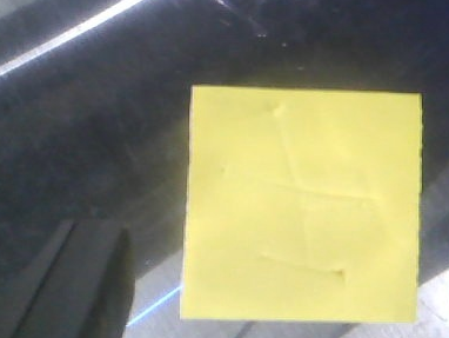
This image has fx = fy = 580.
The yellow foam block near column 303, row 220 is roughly 6 cm across.
